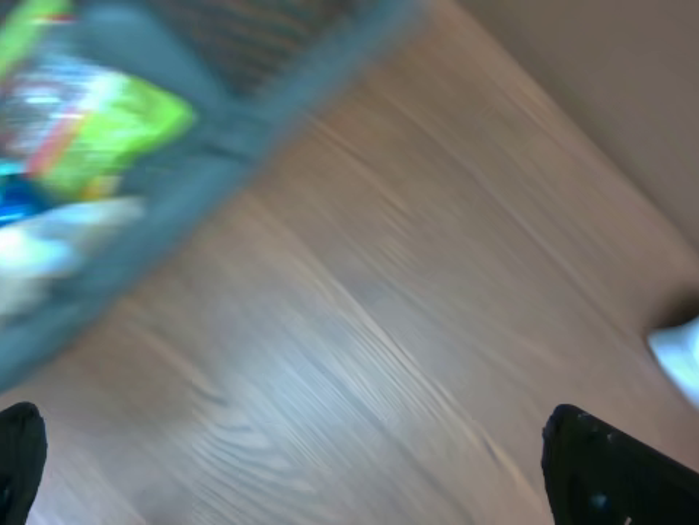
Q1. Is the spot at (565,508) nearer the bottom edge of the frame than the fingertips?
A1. Yes.

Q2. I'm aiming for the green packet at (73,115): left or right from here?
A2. Going by the photo, left.

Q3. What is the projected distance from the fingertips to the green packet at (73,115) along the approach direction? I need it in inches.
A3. That'd be 14.8 inches.

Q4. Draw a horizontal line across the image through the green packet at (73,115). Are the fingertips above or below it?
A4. In the image, the fingertips are below the green packet at (73,115).

